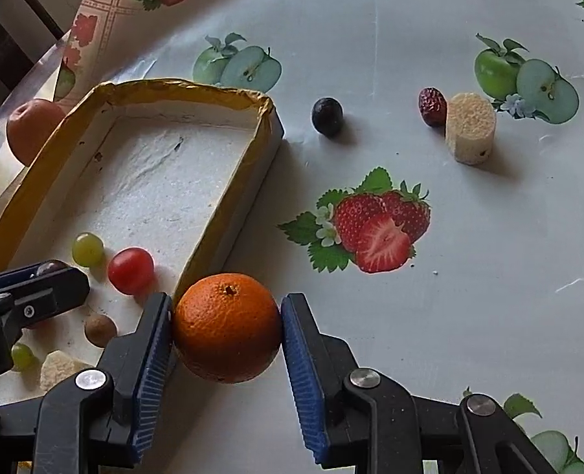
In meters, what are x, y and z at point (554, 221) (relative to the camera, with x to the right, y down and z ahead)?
(0.167, -0.005, 0.213)

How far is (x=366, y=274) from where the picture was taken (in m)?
0.232

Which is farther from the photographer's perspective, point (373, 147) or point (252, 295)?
point (373, 147)

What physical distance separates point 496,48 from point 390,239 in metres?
0.189

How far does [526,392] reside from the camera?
6.79 inches

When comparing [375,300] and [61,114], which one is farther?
[61,114]

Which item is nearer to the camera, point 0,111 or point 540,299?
point 540,299

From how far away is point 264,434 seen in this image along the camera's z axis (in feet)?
0.649

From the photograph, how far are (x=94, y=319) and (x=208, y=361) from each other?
16.0 centimetres

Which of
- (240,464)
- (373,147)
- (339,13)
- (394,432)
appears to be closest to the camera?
(394,432)

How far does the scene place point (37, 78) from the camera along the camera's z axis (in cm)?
55.1

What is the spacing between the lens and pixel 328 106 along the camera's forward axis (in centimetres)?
27.2

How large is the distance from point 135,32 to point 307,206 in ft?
1.010

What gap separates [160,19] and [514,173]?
387 millimetres

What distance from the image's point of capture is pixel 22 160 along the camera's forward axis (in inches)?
13.15

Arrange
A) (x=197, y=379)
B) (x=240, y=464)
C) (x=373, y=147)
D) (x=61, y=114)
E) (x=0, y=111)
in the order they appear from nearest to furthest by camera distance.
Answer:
(x=240, y=464) → (x=197, y=379) → (x=373, y=147) → (x=61, y=114) → (x=0, y=111)

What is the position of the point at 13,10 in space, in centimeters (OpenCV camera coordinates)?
(-82.7, -69.2, 85.0)

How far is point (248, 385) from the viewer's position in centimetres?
21.5

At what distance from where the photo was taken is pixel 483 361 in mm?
189

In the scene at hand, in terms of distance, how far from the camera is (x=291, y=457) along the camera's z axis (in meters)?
0.188

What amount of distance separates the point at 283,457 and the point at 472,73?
0.956ft

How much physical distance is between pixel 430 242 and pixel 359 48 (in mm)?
176

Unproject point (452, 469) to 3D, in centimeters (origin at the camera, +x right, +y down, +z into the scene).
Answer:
(3.8, 5.1, 7.3)
